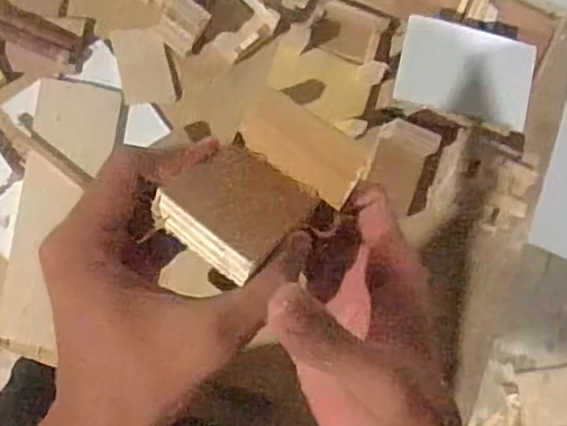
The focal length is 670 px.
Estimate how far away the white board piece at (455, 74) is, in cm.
64.3
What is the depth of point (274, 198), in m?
0.27
